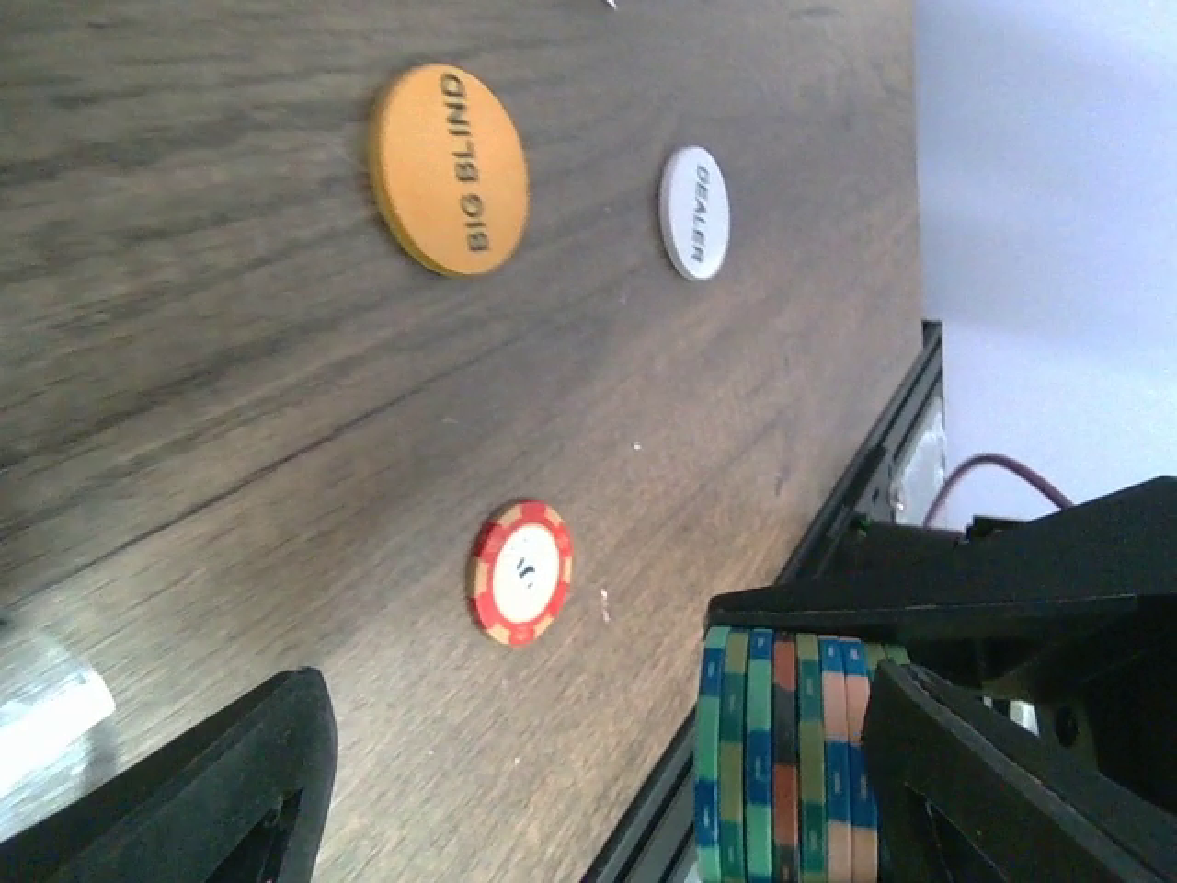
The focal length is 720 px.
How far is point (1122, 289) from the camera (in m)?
0.549
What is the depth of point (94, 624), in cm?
11.7
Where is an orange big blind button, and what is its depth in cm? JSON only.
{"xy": [447, 160], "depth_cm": 16.6}
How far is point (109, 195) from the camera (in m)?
0.115
